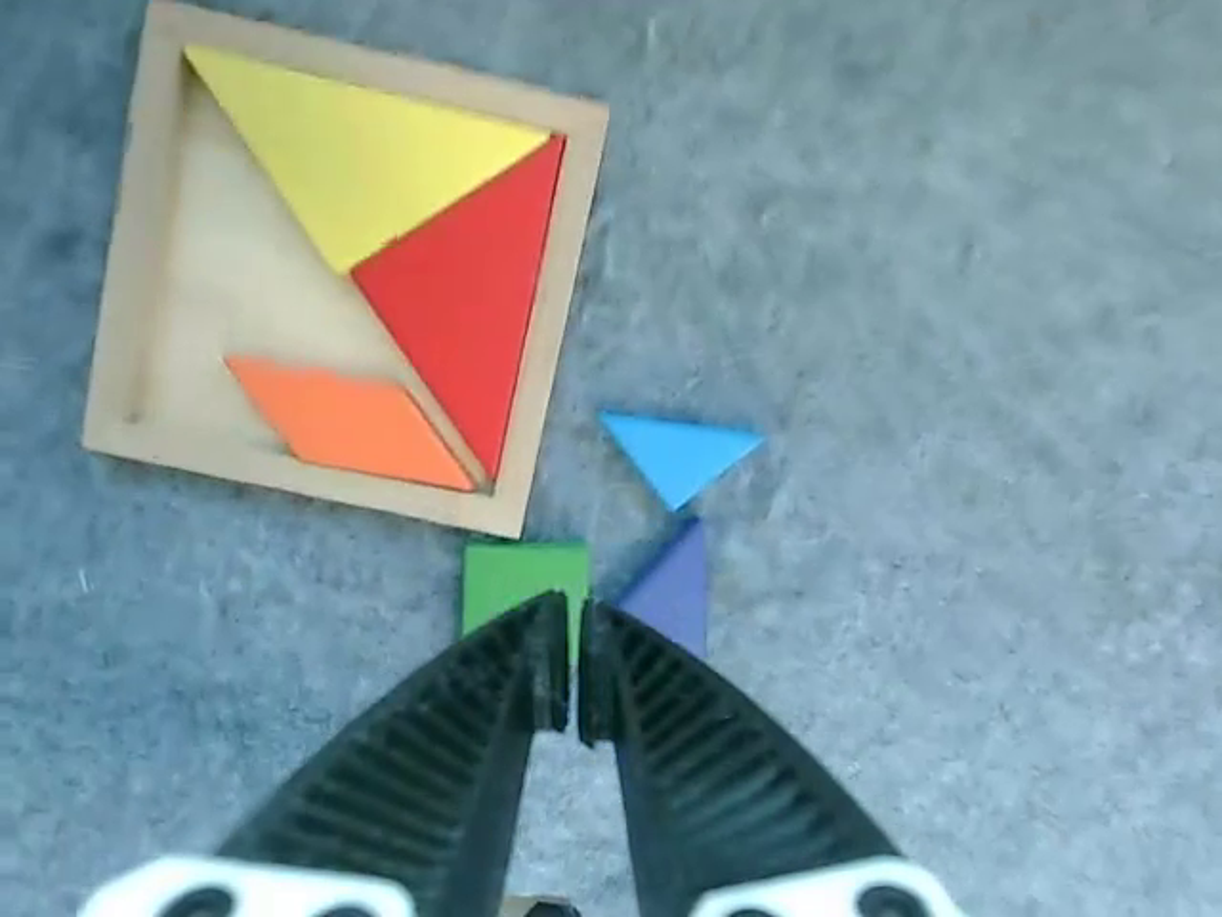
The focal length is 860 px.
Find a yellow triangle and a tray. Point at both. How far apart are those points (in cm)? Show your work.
Yellow triangle: pixel (356, 153), depth ≈ 22.6 cm
Tray: pixel (126, 268), depth ≈ 22.8 cm
Offset in the image plane ≈ 6.8 cm
Depth offset = 22.8 - 22.6 = 0.2 cm
Distance = sqrt(offset in the image plane^2 + depth offset^2) = sqrt(6.8^2 + 0.2^2) = 6.8 cm
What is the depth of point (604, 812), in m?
0.262
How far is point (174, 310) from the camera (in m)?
0.236
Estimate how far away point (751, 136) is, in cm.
24.0
